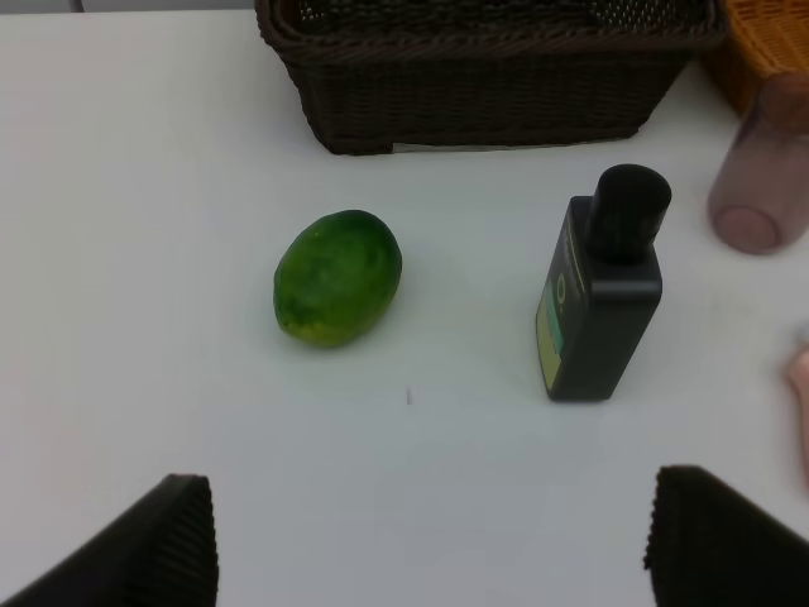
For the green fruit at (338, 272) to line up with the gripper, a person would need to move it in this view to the right.
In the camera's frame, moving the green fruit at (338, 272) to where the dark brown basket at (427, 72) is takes 4.8 cm to the right, 12.3 cm up and 6.9 cm forward.
